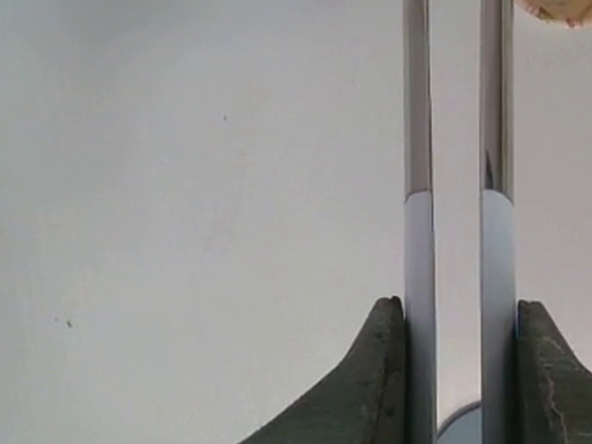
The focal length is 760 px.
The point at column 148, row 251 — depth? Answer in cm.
It's about 27.3 cm away.
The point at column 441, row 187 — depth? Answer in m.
0.258 m or so.
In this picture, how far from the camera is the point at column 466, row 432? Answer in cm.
Around 27.2 cm.
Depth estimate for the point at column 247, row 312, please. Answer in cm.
27.3 cm, roughly.
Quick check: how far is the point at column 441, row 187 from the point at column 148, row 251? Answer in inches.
That's roughly 4.0 in.
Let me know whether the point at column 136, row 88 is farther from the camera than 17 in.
No
